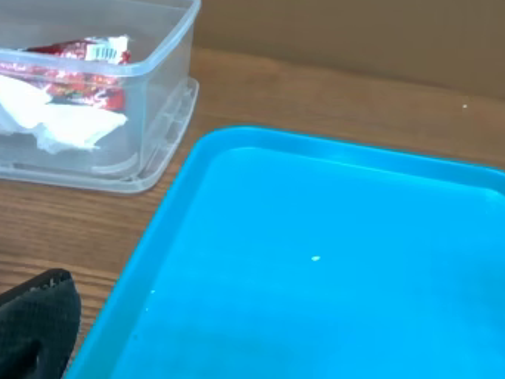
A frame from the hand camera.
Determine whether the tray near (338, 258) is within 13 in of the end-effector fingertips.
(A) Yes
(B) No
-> (A) Yes
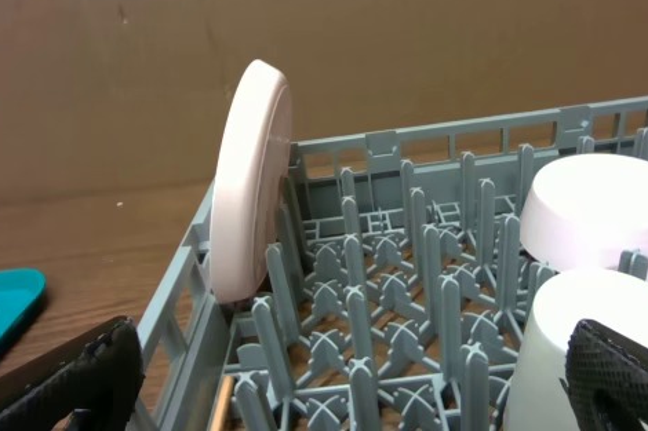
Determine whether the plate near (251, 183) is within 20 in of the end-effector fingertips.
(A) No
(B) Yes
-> (B) Yes
